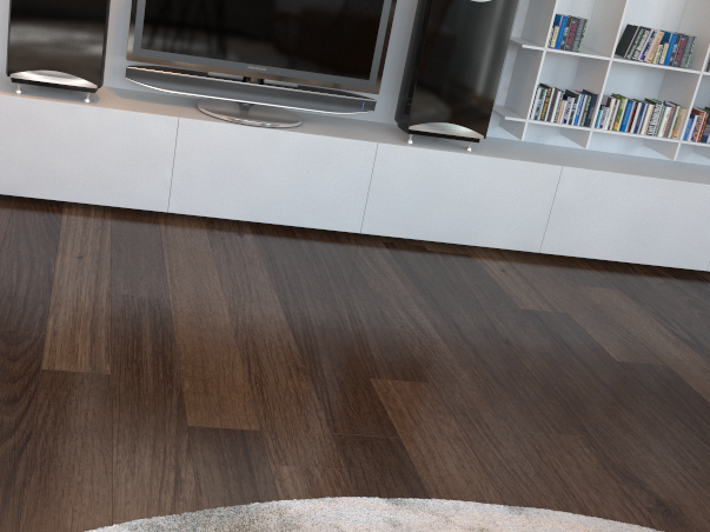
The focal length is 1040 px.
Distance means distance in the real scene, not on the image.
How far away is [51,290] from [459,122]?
150 centimetres

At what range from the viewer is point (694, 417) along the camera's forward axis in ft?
8.47

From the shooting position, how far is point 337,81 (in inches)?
137

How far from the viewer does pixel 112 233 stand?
3096mm

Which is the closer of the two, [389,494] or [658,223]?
[389,494]

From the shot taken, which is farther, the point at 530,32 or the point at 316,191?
the point at 530,32

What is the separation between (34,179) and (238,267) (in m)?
0.73

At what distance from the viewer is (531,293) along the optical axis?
129 inches

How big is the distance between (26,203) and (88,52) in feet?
1.66

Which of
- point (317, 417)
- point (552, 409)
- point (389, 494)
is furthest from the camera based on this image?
point (552, 409)

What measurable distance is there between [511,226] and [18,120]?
1.64 meters

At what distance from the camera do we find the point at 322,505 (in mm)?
1844

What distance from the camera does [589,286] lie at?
11.4ft

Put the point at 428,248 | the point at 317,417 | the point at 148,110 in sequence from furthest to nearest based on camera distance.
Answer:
the point at 428,248 > the point at 148,110 > the point at 317,417

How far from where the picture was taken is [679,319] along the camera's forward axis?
3.30 meters

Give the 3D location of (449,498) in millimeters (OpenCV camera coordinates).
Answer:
(180, 444, 1976)

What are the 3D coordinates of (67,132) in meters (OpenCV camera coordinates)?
(-0.88, -0.41, 3.17)

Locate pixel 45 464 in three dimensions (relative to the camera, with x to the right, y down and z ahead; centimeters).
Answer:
(-55, 35, 181)

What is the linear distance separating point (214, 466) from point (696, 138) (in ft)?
8.24

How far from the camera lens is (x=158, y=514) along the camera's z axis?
1730mm

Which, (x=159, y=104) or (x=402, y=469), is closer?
(x=402, y=469)

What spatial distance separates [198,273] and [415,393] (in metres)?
0.81

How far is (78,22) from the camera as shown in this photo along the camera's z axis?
122 inches
